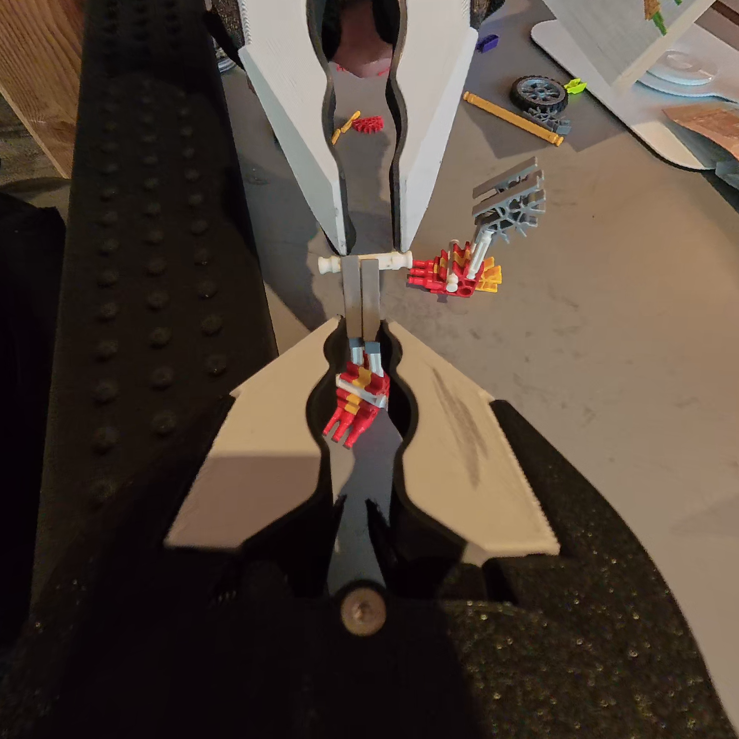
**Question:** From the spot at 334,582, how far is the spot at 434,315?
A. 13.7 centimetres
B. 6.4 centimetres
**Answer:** A.

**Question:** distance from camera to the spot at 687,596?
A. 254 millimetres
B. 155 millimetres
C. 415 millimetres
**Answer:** B.

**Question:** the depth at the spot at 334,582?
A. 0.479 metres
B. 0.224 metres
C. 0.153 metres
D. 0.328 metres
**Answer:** C.

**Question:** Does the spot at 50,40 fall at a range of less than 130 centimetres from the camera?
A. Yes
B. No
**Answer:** A.

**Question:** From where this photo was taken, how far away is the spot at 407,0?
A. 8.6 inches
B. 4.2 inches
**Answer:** B.

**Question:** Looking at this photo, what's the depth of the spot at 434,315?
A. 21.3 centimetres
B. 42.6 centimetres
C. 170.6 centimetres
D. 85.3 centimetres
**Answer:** A.

